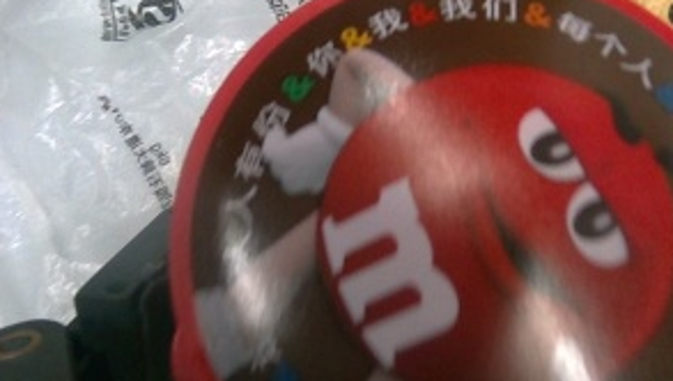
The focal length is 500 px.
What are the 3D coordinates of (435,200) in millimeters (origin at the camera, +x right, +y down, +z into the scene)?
(10, 1, 48)

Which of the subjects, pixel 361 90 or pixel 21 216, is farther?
pixel 21 216

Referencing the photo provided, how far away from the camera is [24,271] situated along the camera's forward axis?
12.4 cm

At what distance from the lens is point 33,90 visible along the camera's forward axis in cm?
12.6

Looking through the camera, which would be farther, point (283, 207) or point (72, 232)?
point (72, 232)

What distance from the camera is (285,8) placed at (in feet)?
0.394

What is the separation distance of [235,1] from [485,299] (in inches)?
4.10

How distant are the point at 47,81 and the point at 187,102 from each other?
1.36 inches

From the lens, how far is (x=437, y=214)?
4.8 cm

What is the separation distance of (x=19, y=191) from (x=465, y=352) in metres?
0.120

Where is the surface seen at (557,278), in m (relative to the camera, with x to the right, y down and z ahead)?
(0.021, 0.008, 0.046)

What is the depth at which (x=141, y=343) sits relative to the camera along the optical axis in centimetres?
6.4

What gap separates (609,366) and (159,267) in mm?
54

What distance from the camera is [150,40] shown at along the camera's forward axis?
0.415 feet

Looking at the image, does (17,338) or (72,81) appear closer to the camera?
(17,338)

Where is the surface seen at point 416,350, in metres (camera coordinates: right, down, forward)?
(0.008, 0.015, 0.046)

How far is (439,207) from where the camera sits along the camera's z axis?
0.048 meters

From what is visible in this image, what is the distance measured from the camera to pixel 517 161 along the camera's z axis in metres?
0.049

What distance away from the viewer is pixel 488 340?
45 millimetres

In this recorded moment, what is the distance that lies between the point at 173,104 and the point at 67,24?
0.125 ft

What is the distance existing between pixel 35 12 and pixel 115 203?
0.058 meters
